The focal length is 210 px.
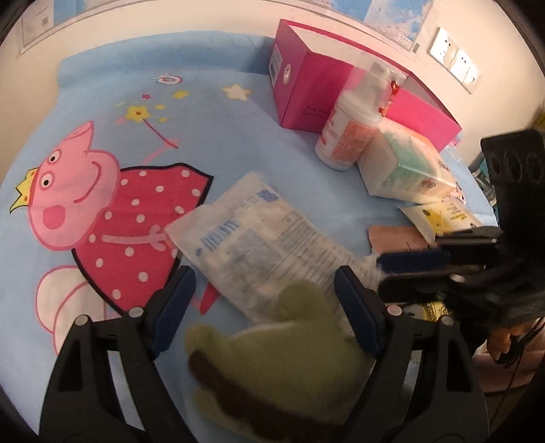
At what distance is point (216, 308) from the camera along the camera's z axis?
0.11 m

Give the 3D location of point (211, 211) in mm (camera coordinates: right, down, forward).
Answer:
(-36, -2, 141)

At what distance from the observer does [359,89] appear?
136mm

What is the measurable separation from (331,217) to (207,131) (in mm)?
141

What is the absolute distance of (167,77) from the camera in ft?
0.79

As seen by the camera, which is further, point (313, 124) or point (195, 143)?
point (313, 124)

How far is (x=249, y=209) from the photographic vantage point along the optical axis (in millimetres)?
145

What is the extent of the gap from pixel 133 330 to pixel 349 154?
20.4cm

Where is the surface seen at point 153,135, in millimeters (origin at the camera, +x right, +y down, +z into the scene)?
(-107, -76, 171)

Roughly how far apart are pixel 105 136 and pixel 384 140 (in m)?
0.28

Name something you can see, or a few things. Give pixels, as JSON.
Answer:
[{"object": "clear printed plastic packet", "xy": [259, 232]}]

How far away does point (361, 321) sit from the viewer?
0.239 ft

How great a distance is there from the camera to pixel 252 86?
0.26m

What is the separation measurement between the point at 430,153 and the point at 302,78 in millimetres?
162

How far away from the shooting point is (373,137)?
176 mm

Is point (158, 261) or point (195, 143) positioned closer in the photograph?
point (158, 261)

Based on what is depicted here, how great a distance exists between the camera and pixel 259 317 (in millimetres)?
111

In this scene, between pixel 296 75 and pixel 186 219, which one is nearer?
pixel 186 219
